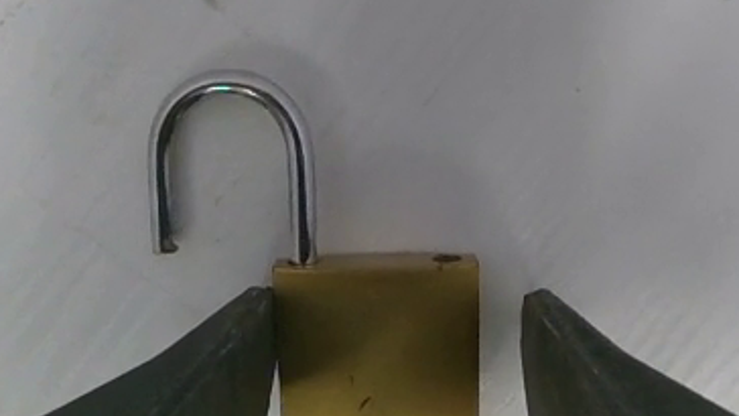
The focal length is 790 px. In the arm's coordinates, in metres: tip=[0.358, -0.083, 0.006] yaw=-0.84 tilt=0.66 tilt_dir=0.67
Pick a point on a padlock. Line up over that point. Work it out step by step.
Padlock: pixel (376, 329)
Where the gripper would land: (394, 309)
Offset right in the image ≈ -0.003 m
Offset up in the image ≈ -0.001 m
Image right, in the arm's axes = (cos(yaw), sin(yaw)) = (cos(-0.84), sin(-0.84)) = (0.667, -0.745)
Image up, in the arm's axes = (-sin(yaw), cos(yaw)) = (0.745, 0.667)
Move = offset right * image right + offset up * image up = -0.003 * (0.667, -0.745) + (-0.001) * (0.745, 0.667) = (-0.003, 0.002) m
New position = tip + move = (0.358, -0.083) + (-0.003, 0.002) = (0.355, -0.081) m
Length of the move = sqrt((-0.003)^2 + 0.002^2) = 0.004 m
Lined up to begin with (within 0.02 m)? 0.004 < 0.02, so yes
